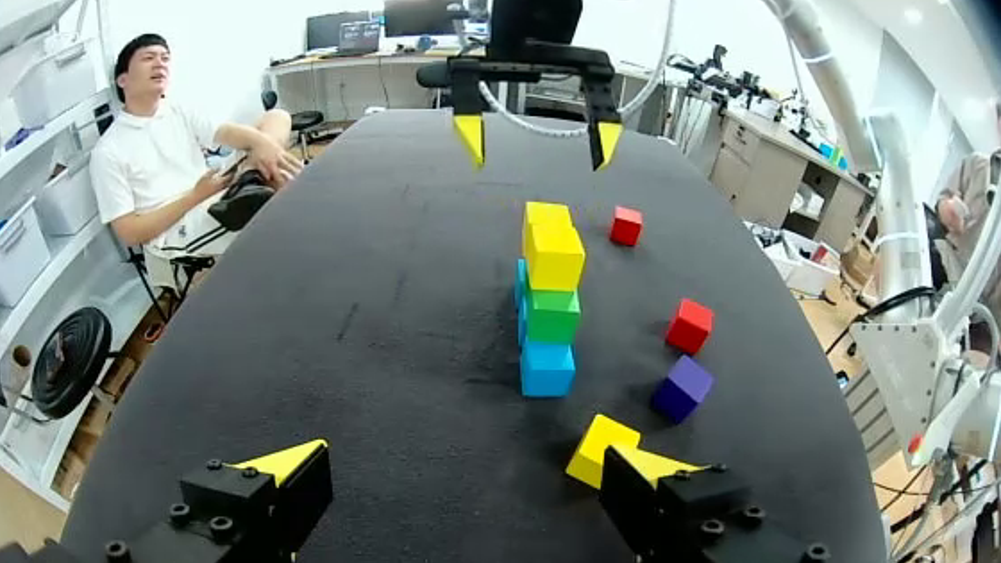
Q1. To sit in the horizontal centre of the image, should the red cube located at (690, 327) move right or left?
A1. Left.

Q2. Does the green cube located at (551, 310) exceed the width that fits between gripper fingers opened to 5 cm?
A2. No.

